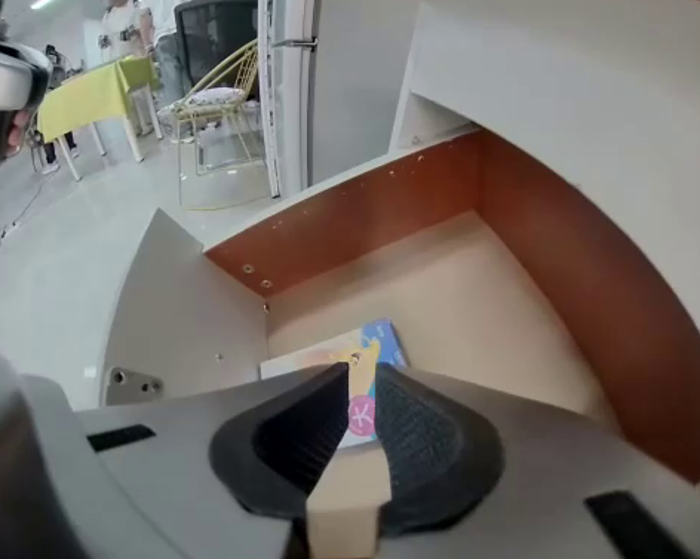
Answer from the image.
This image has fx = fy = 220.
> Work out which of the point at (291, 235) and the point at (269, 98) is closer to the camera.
The point at (291, 235)
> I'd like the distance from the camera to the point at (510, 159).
13.6 centimeters
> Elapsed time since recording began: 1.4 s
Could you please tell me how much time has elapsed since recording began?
1.4 seconds have elapsed since recording began.
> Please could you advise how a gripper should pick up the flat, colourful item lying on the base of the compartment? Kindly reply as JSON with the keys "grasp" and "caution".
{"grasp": "Close the fingers gently on opposite edges and lift straight up", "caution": "Avoid squeezing hard or bumping the side panels"}
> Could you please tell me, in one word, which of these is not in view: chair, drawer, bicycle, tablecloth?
Bicycle
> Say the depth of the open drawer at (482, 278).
19.5 centimeters
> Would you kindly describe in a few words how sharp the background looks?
Somewhat soft and blurry
